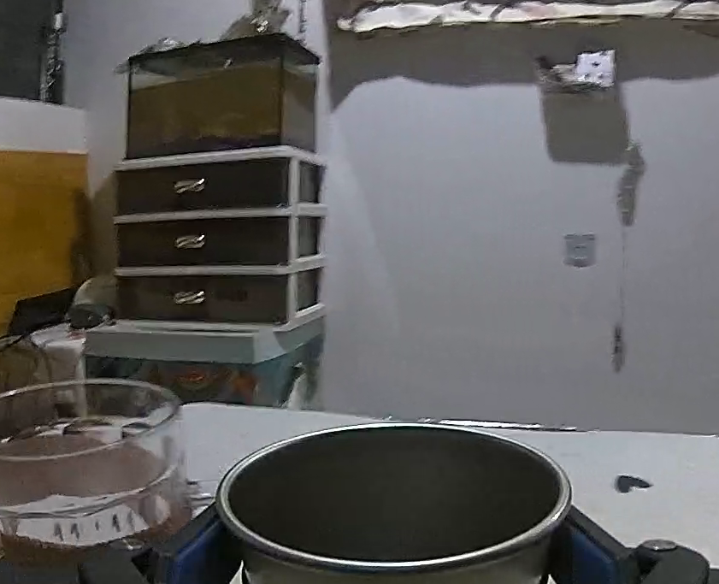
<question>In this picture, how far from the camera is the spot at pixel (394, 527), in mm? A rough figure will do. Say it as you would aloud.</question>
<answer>one hundred sixty millimetres</answer>
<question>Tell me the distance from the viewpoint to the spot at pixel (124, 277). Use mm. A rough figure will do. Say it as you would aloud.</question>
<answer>one thousand sixty millimetres</answer>
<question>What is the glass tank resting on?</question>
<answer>The glass tank is on top of a stack of drawers.</answer>
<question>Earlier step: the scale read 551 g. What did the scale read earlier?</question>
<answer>551 g</answer>
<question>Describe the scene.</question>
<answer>A gripper holds an open metal cup in front of a white surface, with a clear glass vessel to the left. Behind them are a stack of drawers with a glass tank on top and a pale wall with a few small items on it.</answer>
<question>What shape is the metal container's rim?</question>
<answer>Round</answer>
